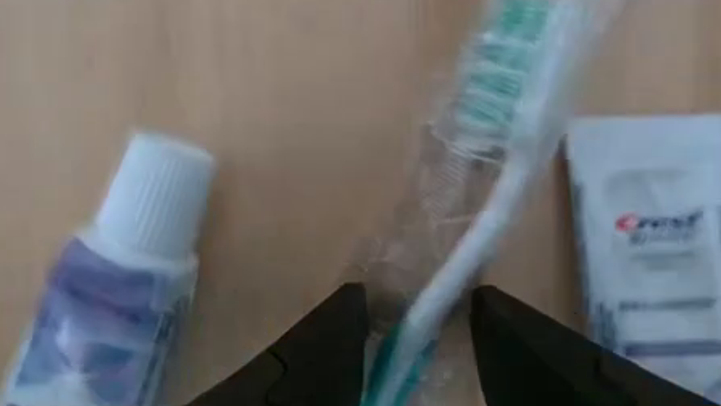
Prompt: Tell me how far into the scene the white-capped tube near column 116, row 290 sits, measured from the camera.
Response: 87 millimetres

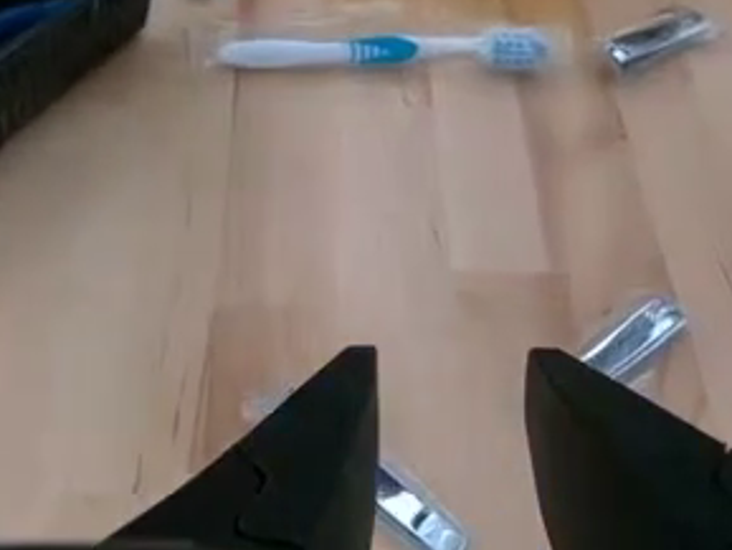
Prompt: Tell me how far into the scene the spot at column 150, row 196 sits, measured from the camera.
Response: 335 millimetres

